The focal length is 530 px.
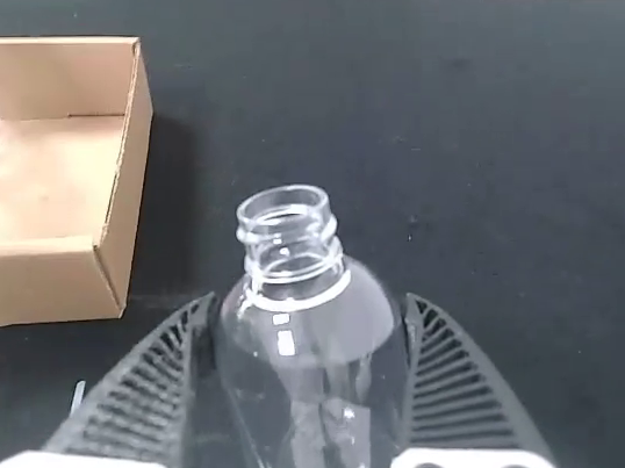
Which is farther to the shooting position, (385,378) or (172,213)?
(172,213)

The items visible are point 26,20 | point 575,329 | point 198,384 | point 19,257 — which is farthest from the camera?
point 26,20

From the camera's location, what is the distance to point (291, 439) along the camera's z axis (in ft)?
0.357

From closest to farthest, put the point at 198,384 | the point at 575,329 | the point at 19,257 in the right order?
the point at 198,384 → the point at 19,257 → the point at 575,329

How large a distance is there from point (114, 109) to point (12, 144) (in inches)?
2.39

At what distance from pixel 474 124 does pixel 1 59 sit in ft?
0.897

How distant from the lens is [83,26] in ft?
1.239

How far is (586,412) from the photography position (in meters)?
0.222

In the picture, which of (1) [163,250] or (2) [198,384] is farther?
(1) [163,250]

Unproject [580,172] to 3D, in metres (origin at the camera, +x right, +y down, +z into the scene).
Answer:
(0.152, -0.035, 0.303)

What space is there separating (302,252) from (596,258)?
219mm

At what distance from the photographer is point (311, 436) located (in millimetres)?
108

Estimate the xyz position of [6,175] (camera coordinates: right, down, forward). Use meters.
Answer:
(-0.170, -0.032, 0.290)

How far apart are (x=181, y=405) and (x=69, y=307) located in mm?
156

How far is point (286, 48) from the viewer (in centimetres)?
36.6

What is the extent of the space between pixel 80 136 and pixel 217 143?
0.082 m

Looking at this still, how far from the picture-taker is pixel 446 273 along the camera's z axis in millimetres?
259

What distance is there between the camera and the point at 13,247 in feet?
0.652

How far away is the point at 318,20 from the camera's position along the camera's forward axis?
0.387 metres

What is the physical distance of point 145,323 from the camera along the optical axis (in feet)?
0.783

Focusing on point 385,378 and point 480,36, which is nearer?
point 385,378

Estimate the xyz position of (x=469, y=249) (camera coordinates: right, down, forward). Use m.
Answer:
(0.079, 0.008, 0.268)

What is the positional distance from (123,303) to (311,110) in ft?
0.538
